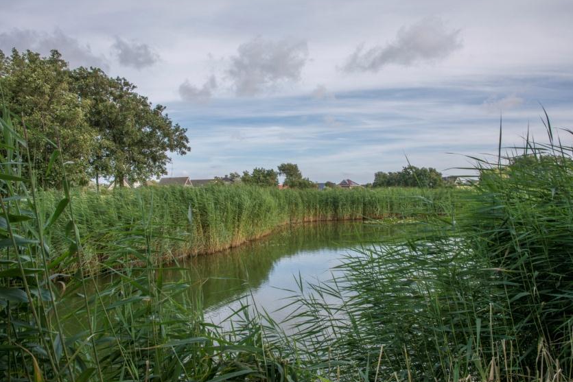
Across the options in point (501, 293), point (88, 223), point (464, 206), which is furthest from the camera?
point (88, 223)

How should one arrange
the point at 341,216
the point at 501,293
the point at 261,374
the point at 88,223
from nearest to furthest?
1. the point at 261,374
2. the point at 501,293
3. the point at 88,223
4. the point at 341,216

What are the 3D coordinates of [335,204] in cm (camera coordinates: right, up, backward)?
(228, -64, -1963)

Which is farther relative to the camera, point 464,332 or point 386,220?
point 386,220

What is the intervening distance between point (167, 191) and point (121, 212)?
2636mm

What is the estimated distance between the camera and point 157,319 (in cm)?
217

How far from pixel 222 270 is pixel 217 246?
2.53 m

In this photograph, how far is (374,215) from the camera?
1909cm

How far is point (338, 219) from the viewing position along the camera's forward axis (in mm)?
19813

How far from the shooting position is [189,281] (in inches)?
102

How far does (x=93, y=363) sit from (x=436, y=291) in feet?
6.53

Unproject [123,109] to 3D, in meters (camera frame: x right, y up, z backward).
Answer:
(-8.91, 4.45, -23.31)

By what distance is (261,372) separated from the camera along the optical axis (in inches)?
72.2

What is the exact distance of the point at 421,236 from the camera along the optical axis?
2.92 metres

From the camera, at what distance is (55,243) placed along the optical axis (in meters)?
6.38

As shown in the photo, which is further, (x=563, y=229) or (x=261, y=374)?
(x=563, y=229)

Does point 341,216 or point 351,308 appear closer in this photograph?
point 351,308

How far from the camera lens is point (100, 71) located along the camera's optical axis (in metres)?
23.0

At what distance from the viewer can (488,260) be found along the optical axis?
256 cm

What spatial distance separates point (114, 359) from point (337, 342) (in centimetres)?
153

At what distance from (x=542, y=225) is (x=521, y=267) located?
11.4 inches

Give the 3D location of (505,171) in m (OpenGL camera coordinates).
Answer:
(1.53, 0.14, -2.96)

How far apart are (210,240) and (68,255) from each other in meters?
9.28
